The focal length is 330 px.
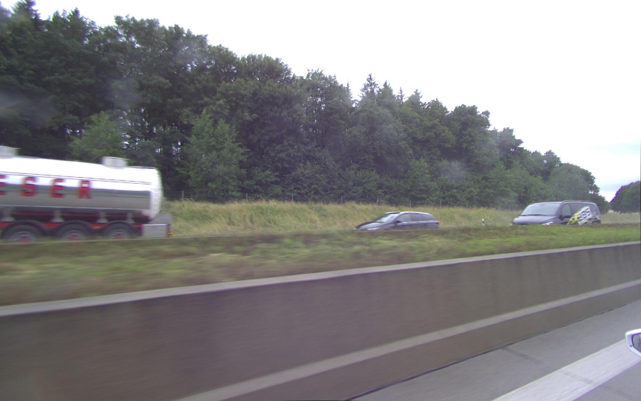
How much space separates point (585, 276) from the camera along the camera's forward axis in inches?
191

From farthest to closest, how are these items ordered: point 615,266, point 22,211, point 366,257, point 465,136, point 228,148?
point 465,136
point 228,148
point 22,211
point 615,266
point 366,257

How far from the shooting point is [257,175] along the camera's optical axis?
134 ft

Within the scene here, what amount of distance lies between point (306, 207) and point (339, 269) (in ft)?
91.2

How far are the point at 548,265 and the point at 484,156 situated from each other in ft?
209

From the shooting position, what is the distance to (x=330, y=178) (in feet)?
155

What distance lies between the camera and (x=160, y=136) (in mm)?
37945

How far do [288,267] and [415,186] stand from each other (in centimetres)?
5145

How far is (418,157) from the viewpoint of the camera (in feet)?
171

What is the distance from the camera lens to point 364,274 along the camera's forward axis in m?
2.91

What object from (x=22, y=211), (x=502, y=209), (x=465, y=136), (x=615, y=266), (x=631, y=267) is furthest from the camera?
(x=465, y=136)

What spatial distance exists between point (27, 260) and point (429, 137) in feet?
203

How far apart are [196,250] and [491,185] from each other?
65.3m

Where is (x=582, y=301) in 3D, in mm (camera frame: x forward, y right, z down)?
(4503, 3548, 1296)

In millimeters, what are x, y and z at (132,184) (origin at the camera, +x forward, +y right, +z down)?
(12570, -7281, -672)

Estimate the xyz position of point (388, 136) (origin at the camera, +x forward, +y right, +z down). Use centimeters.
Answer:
(5292, 1052, -1023)

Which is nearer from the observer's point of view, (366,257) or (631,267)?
(366,257)

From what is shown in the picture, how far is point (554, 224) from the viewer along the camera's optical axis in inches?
365

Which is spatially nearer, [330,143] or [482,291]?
[482,291]

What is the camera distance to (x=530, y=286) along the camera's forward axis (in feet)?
13.3

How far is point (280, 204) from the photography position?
30039 mm

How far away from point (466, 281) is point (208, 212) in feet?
41.3
